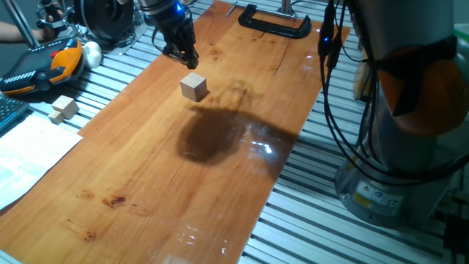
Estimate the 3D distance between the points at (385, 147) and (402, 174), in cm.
5.9
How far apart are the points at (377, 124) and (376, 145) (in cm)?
4.4
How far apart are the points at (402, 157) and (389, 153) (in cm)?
2.4
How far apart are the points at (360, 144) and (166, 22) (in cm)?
48.9
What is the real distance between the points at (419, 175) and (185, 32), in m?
0.587
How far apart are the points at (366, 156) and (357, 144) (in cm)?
4.1
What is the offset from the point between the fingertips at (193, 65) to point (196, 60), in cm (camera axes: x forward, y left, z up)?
-0.7, -0.6, 1.1
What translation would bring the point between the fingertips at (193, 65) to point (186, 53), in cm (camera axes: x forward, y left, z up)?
-5.2, 1.1, 2.0
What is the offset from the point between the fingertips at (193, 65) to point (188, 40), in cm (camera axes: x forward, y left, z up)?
-5.2, 0.6, 4.9
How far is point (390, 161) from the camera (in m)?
0.659
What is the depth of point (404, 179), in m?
0.660
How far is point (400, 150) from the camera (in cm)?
65.6
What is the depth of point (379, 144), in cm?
67.5
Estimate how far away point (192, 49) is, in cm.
82.7
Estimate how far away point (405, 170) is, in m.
0.652
